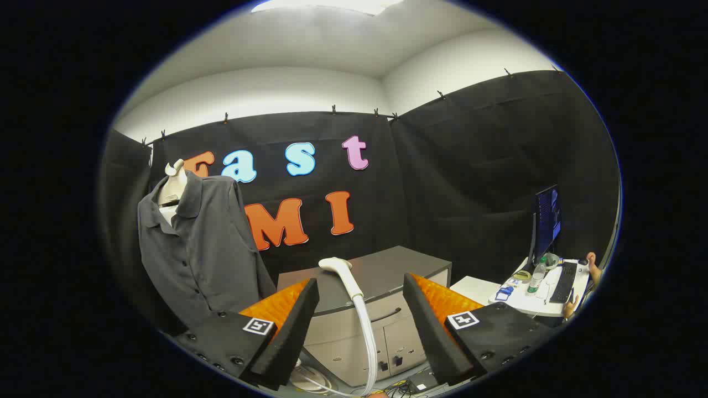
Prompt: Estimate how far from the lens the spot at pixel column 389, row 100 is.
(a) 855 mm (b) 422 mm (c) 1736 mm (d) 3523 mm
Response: c

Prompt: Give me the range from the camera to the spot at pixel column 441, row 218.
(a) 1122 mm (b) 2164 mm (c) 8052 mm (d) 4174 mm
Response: a

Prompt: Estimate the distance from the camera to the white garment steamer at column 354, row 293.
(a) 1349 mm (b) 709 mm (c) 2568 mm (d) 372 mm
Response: d

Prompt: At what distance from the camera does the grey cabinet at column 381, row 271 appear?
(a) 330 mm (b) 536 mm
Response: b

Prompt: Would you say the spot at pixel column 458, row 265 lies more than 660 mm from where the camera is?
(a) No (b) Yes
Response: b

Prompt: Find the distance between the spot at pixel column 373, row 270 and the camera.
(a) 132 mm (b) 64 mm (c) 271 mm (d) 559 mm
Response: d

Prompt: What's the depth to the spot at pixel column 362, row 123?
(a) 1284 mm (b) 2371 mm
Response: a

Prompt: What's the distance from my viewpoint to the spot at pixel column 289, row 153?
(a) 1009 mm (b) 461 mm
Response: a

